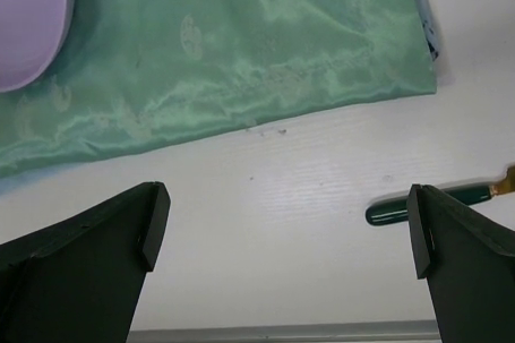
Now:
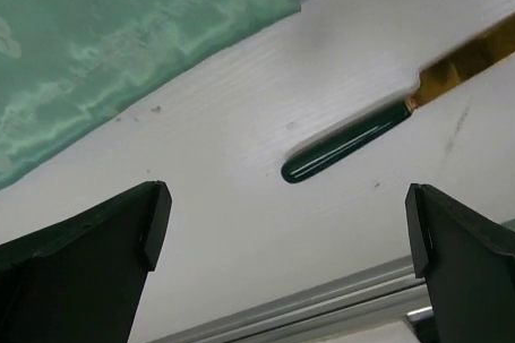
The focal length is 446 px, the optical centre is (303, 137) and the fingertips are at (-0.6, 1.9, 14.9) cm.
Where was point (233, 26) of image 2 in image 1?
[377, 88]
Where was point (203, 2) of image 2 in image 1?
[361, 65]
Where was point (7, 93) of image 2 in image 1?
[174, 83]
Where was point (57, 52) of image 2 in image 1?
[229, 65]
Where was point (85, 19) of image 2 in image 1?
[263, 49]
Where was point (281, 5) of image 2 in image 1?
[421, 84]
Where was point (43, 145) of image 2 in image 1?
[183, 129]
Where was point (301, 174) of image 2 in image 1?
[380, 220]
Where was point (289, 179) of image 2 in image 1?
[369, 221]
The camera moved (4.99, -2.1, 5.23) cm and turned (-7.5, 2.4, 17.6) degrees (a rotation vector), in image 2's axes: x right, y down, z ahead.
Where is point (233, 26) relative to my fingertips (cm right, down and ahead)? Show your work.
In image 1: (377, 88)
Lens distortion: small
With the camera's turn undone = (377, 88) rotated by (7.5, -2.4, -17.6) degrees = (332, 11)
Shift in x = 332 - 233 = 99 px
Pixels from centre = 332 - 303 = 29 px
Depth = (focal length × move right - pixels from centre × move ahead) / shift = (446 × 4.99 - 29 × 5.23) / 99 = (2225.54 - 151.67) / 99 = 2073.87 / 99 = 20.9 cm
Right of the camera = (x - centre x) × depth / focal length = (233 - 303) × 20.9 / 446 = -3.3 cm
Down from the camera = (y - centre y) × depth / focal length = (26 - 137) × 20.9 / 446 = -5.2 cm
From the fingertips = (right, down, depth) - fingertips = (-3.3, -5.2, 20.9) - (-0.6, 1.9, 14.9) = (-2.7, -7.1, 6.0) cm
Between the fingers? no
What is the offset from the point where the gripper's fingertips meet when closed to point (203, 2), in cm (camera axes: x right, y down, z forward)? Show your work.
In image 1: (361, 65)
Lens distortion: small
With the camera's turn undone = (361, 65) rotated by (7.5, -2.4, -17.6) degrees = (310, -7)
Shift in x = 310 - 203 = 107 px
Pixels from centre = 310 - 303 = 7 px
Depth = (focal length × move right - pixels from centre × move ahead) / shift = (446 × 4.99 - 7 × 5.23) / 107 = (2225.54 - 36.61) / 107 = 2188.93 / 107 = 20.5 cm
Right of the camera = (x - centre x) × depth / focal length = (203 - 303) × 20.5 / 446 = -4.6 cm
Down from the camera = (y - centre y) × depth / focal length = (2 - 137) × 20.5 / 446 = -6.2 cm
From the fingertips = (right, down, depth) - fingertips = (-4.6, -6.2, 20.5) - (-0.6, 1.9, 14.9) = (-4.0, -8.1, 5.6) cm
Between the fingers? no
